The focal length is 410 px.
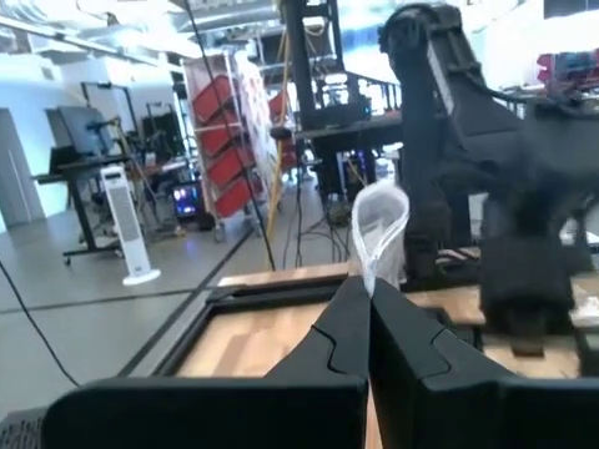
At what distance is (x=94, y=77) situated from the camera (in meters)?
5.337

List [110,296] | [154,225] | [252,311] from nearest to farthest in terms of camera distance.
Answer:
[252,311] < [110,296] < [154,225]

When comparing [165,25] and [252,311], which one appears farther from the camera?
[165,25]

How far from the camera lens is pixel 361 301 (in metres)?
0.087

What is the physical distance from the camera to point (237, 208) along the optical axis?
4202mm

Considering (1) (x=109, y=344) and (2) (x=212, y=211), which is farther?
(2) (x=212, y=211)

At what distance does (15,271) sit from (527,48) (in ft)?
17.431

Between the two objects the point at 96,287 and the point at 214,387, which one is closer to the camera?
the point at 214,387

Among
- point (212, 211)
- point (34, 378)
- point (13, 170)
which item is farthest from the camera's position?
point (13, 170)

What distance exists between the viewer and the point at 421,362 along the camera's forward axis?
6.2 centimetres

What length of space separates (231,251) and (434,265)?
3239mm

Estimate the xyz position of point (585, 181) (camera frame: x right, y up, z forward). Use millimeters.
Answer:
(243, 37, 323)

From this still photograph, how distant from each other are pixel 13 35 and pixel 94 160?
263.6 cm

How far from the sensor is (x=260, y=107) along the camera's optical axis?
4248 millimetres

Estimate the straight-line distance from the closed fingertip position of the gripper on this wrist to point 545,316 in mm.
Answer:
313

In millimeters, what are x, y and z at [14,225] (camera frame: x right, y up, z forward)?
(-3799, -9, 5665)

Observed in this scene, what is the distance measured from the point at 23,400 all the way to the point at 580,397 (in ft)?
8.024

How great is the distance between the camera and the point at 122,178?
326.1 centimetres

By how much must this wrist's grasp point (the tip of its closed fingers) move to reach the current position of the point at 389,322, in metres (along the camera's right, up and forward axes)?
(-0.001, 0.001, -0.031)

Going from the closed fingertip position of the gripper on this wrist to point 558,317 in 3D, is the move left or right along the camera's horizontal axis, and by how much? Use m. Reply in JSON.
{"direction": "right", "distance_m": 0.211}

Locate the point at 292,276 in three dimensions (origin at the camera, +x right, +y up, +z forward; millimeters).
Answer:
(-12, -102, 803)

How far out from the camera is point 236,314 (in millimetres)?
693

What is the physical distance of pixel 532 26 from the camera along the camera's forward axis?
3.150 meters

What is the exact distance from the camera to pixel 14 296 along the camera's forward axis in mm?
3452

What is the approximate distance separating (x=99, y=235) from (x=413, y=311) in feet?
15.530

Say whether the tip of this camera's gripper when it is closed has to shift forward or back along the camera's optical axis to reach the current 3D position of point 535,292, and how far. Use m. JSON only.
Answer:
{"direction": "forward", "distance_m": 0.232}

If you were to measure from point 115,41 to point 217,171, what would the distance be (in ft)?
7.697
